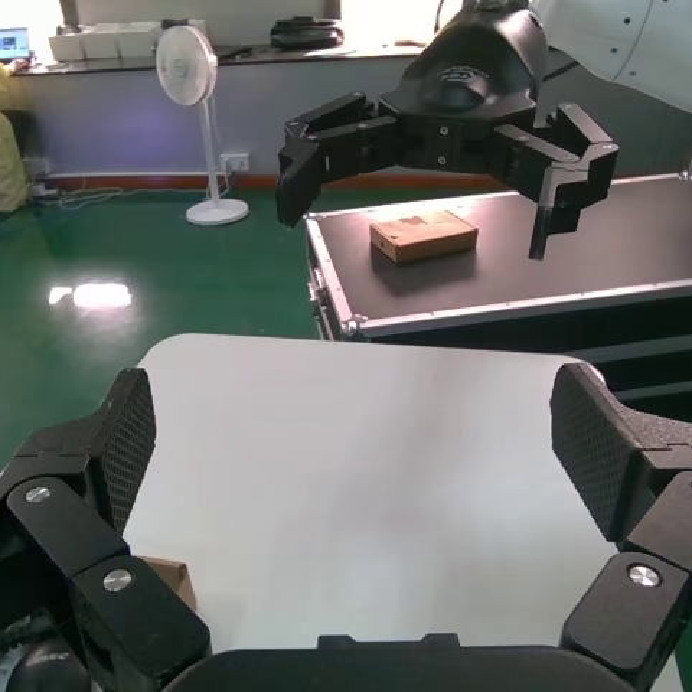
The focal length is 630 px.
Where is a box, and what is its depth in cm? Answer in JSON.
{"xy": [423, 237], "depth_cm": 168.4}
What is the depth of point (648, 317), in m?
1.514
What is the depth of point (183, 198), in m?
3.809
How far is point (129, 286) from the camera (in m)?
2.826
